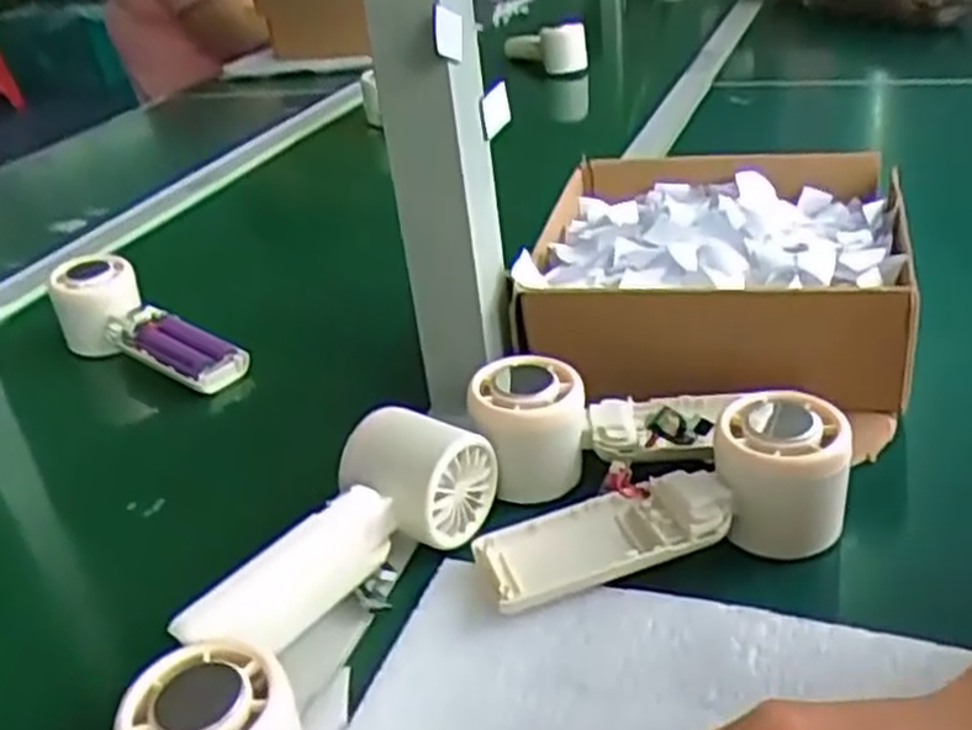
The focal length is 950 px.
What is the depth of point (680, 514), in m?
0.385
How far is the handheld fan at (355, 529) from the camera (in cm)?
40.1
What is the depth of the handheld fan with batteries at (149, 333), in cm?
64.3
